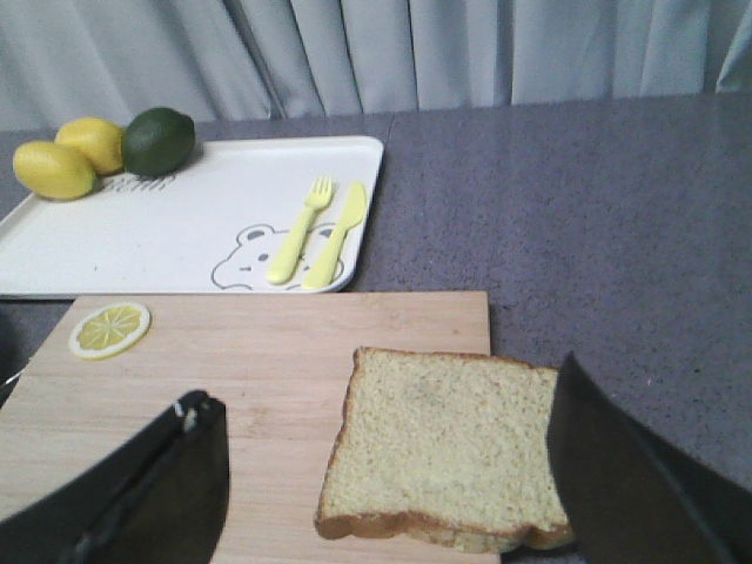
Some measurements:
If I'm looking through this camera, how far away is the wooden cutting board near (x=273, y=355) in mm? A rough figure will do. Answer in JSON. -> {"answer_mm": 402}
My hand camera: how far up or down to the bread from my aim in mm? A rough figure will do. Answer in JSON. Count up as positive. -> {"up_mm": -133}
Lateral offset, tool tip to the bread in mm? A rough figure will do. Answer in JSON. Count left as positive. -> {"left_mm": -32}
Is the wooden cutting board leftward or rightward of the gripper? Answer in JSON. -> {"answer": "left"}
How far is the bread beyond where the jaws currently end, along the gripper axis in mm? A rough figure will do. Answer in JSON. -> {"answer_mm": 157}
